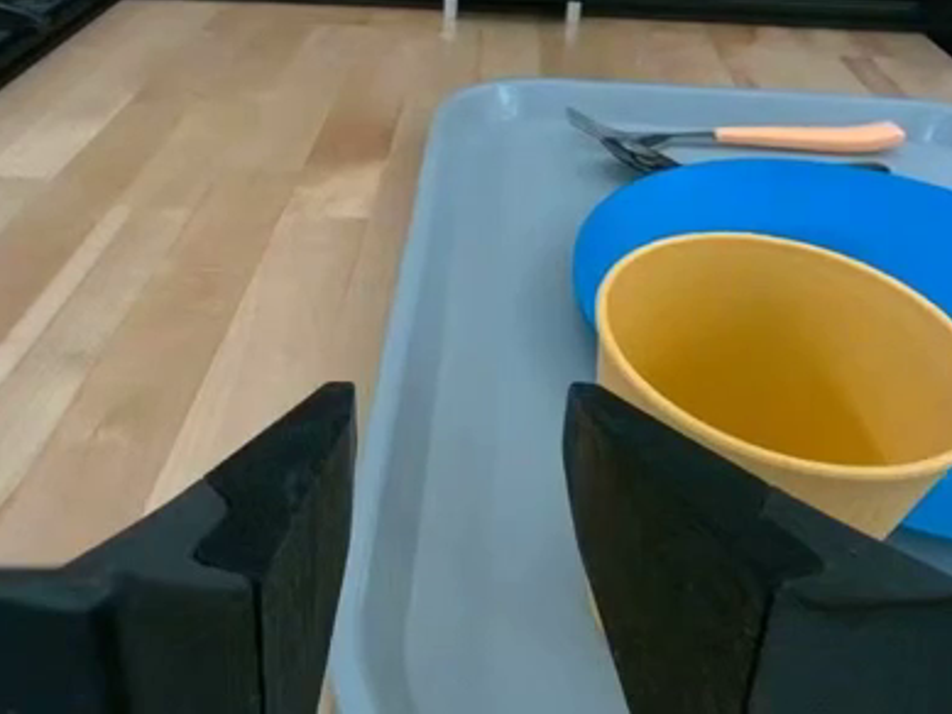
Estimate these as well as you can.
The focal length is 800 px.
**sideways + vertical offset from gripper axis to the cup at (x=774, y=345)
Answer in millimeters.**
Right: 92 millimeters, down: 32 millimeters

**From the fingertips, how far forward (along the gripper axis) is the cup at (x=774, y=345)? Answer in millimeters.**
About 94 millimeters

